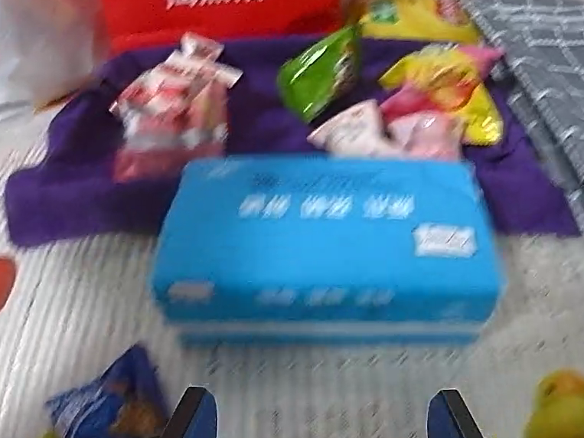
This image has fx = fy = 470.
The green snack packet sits 337 mm from the camera.
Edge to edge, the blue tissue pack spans 92 mm.
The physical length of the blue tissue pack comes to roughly 151 mm.
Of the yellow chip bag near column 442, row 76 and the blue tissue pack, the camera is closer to the blue tissue pack.
